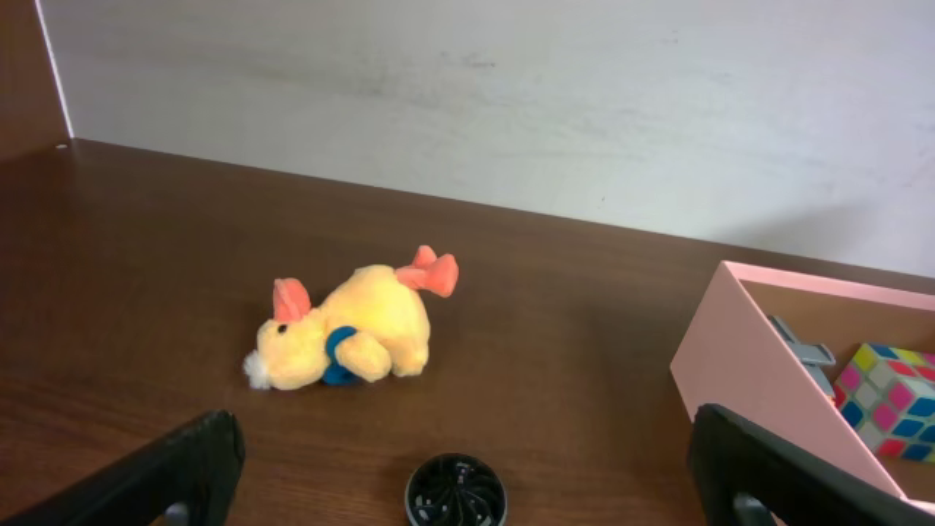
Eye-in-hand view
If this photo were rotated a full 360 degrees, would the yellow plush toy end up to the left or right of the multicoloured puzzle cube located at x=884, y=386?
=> left
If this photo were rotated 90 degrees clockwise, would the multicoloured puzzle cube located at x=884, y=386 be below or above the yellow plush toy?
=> below
